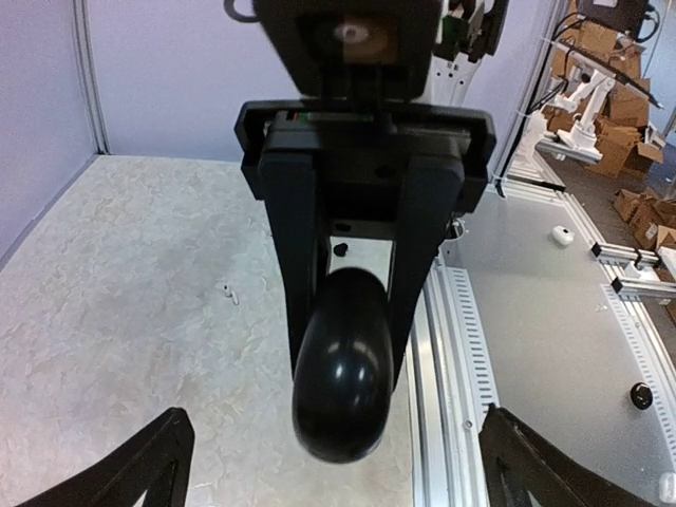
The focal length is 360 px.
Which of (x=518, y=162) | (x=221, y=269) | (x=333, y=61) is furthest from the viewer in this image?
(x=518, y=162)

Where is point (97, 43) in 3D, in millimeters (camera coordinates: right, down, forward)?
(-553, -477, 618)

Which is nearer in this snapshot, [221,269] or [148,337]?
[148,337]

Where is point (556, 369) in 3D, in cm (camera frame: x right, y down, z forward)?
(33.9, 18.5, 46.0)

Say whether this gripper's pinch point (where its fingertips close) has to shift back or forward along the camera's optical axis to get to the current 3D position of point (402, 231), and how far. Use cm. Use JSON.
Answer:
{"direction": "forward", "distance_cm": 2.0}

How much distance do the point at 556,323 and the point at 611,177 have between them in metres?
3.782

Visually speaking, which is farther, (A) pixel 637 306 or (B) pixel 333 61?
(A) pixel 637 306

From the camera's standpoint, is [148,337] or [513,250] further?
[513,250]

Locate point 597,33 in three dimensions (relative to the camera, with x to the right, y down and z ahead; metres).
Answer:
(2.619, -2.150, 2.477)

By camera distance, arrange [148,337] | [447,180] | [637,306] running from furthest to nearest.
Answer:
[637,306], [148,337], [447,180]

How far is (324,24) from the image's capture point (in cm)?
6.6

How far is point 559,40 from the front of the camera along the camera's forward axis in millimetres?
576

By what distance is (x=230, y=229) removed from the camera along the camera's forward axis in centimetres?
60.3

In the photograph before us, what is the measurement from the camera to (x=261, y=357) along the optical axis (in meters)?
0.436

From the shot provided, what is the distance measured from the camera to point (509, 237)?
68.8 cm

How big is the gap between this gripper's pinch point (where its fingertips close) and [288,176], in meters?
0.083

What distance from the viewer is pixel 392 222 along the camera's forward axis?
0.153 metres

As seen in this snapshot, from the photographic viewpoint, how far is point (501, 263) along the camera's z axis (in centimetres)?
62.3

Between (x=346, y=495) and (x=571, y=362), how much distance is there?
402 mm

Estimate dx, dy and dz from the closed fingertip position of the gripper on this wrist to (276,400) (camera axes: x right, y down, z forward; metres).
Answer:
(-0.070, 0.127, 0.304)

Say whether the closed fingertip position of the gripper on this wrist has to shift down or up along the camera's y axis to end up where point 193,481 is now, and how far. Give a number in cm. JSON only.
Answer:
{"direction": "down", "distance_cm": 19.6}

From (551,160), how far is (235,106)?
42.99 inches

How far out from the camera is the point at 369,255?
59.6 cm

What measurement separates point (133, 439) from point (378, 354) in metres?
0.065

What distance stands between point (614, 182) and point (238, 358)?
13.616 ft

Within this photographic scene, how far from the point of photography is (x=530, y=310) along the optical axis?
0.544m

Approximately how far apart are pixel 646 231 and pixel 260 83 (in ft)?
10.009
